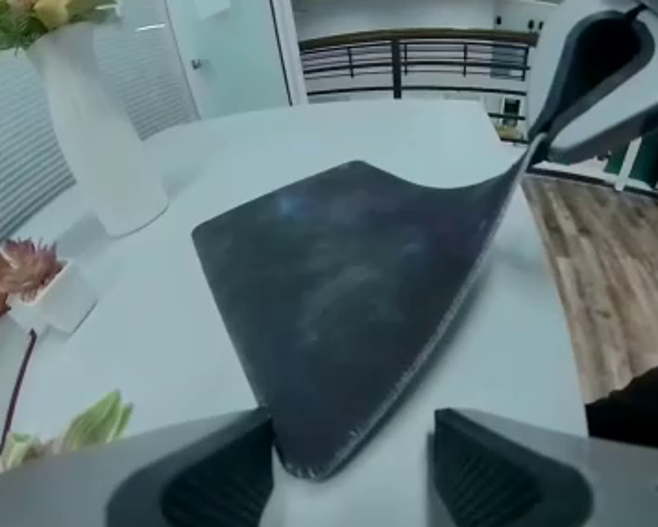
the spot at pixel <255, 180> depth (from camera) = 0.340 m.
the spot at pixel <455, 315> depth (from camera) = 0.146 m.
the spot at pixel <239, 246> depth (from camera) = 0.231 m.
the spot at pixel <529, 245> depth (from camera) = 0.177 m.
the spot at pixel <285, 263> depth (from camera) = 0.204 m.
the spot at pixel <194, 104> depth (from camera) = 1.176 m.
